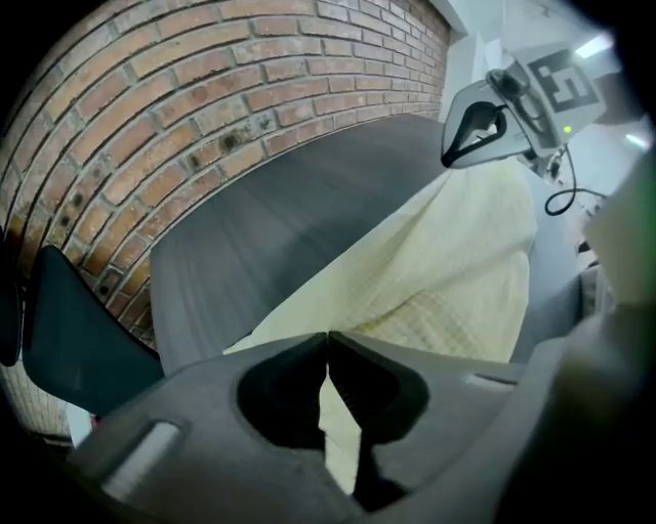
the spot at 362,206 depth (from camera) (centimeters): 22.6
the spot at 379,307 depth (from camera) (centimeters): 14.7
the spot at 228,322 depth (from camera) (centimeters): 15.3
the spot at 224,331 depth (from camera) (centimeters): 14.8
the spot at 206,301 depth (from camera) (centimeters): 16.9
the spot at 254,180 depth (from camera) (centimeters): 30.6
